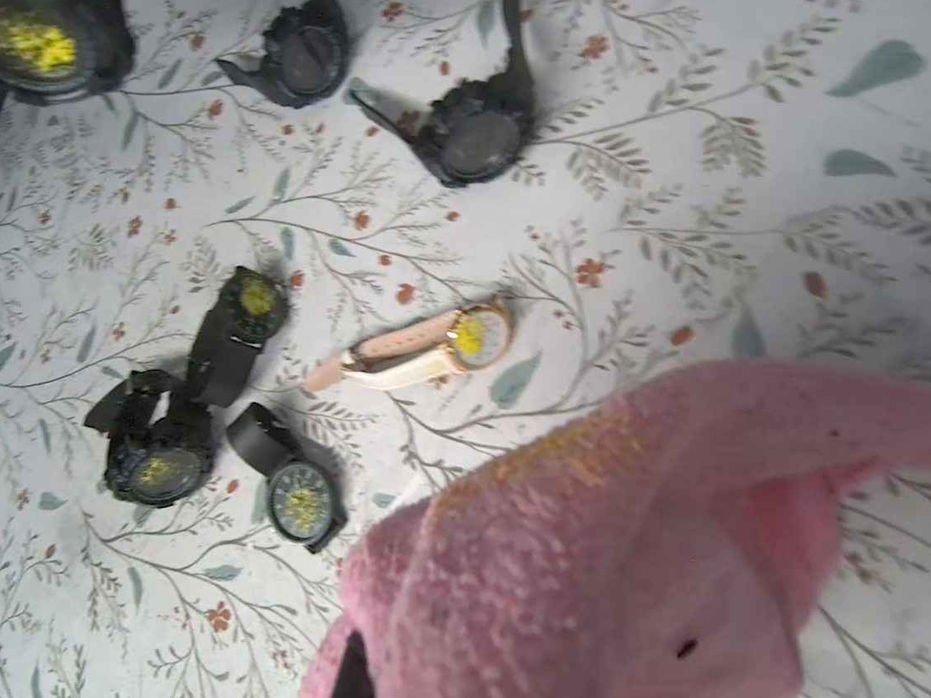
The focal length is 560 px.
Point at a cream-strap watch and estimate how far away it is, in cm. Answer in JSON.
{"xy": [453, 343], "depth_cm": 26.2}
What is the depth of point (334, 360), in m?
0.301
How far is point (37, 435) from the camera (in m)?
0.430
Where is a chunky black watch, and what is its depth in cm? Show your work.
Position in the image: (248, 312)
Edges: (202, 323), (257, 355)
Span in pixels = √((257 − 202)² + (355 − 323)²) = 64 px
Physical span ≈ 3.8 cm
Distance = focal length × physical span ÷ span in pixels = 560 × 3.8 ÷ 64 = 33.2 cm
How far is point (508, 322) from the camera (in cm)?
26.8
